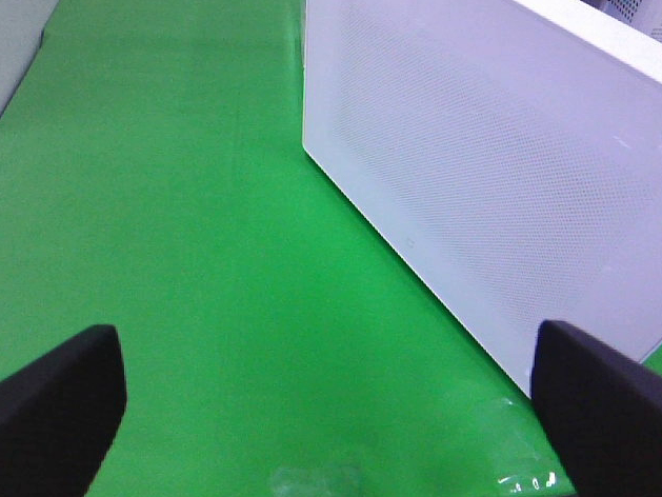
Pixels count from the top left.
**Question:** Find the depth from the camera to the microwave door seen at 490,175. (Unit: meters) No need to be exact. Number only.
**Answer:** 0.33

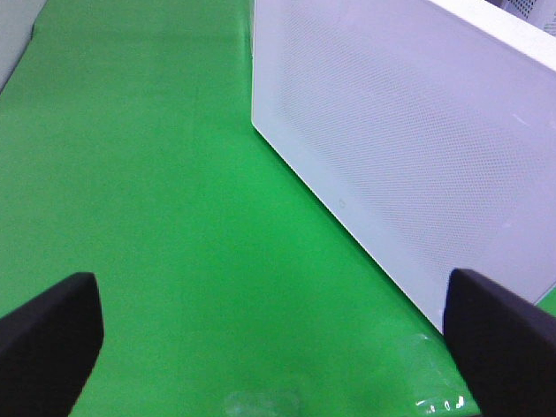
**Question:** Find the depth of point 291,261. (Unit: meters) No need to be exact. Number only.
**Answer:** 0.44

